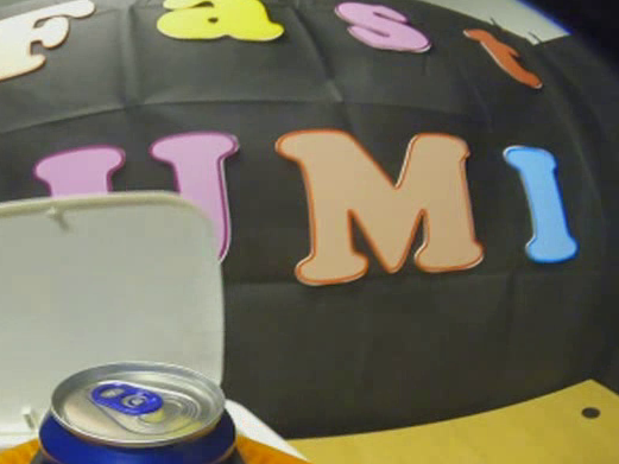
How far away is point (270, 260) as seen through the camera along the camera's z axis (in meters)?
0.550

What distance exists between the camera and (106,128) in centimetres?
50.6

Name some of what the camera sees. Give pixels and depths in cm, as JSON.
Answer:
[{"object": "can", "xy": [136, 457], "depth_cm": 7.8}]

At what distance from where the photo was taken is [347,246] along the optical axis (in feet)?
1.891

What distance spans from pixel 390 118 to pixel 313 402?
1.807 ft

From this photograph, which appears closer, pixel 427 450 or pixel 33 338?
pixel 33 338

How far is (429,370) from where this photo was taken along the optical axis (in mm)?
631

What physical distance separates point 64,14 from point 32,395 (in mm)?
801

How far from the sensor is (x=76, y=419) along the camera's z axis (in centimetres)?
8.0

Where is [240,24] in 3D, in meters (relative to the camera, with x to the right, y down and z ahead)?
(-0.074, -0.441, 0.599)

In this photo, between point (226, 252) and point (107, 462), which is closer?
point (107, 462)

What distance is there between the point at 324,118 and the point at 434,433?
623mm

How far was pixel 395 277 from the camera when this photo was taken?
1.955 feet

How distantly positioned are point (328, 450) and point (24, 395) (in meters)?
0.516

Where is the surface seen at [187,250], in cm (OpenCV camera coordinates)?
(-7.4, 1.3, 21.8)

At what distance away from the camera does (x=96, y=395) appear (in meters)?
0.095

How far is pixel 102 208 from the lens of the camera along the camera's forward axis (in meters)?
0.186

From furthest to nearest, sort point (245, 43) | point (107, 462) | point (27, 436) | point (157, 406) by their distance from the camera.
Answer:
point (245, 43)
point (27, 436)
point (157, 406)
point (107, 462)
